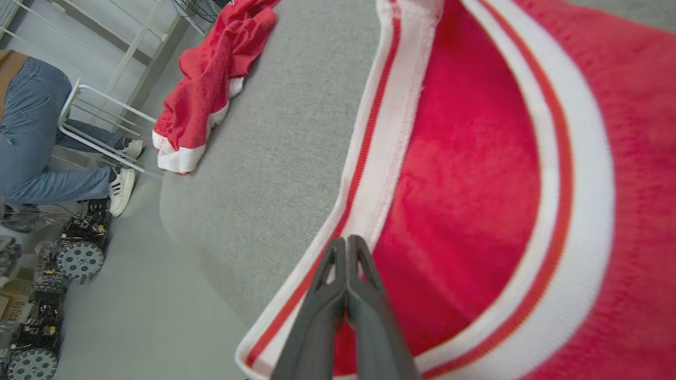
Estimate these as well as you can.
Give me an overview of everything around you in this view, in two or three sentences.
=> My gripper is over a piece of red fabric with white, red-striped trim, lying on a grey surface, and another red and white cloth item lies near the surface's far edge. Beyond it, a person in blue jeans and dark sneakers is beside a white metal frame. Some black wheeled machines sit on the grey floor at the lower left.
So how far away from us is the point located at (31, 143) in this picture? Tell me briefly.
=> 44.9 inches.
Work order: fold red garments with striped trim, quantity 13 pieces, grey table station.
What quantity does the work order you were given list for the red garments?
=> 13 pieces
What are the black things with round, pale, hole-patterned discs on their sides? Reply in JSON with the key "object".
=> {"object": "wheeled machines, which look like small robots"}
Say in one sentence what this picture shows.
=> A gripper reaches toward a red cloth item with white striped trim on a grey surface, with a second red and white cloth and a person's legs in the background.
